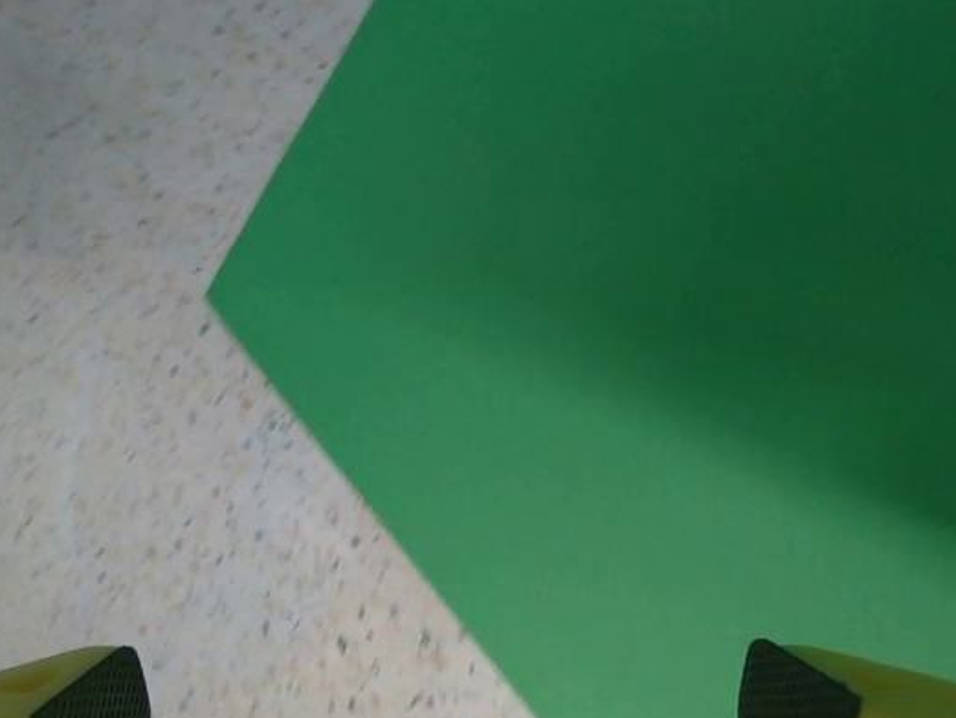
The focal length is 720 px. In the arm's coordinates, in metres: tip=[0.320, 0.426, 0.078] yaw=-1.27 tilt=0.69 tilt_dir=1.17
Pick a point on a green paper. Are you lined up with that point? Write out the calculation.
Green paper: pixel (621, 265)
Where the gripper would land if lowered straight down: (611, 571)
Offset right in the image ≈ 0.003 m
Offset up in the image ≈ 0.062 m
Image right, in the arm's axes = (cos(yaw), sin(yaw)) = (cos(-1.27), sin(-1.27)) = (0.296, -0.955)
Image up, in the arm's axes = (-sin(yaw), cos(yaw)) = (0.955, 0.296)
Move = offset right * image right + offset up * image up = 0.003 * (0.296, -0.955) + 0.062 * (0.955, 0.296) = (0.060, 0.015) m
New position = tip + move = (0.320, 0.426) + (0.060, 0.015) = (0.380, 0.441) m
Length of the move = sqrt(0.060^2 + 0.015^2) = 0.062 m
Lined up (within 0.02 m)? 0.062 >= 0.02, so no
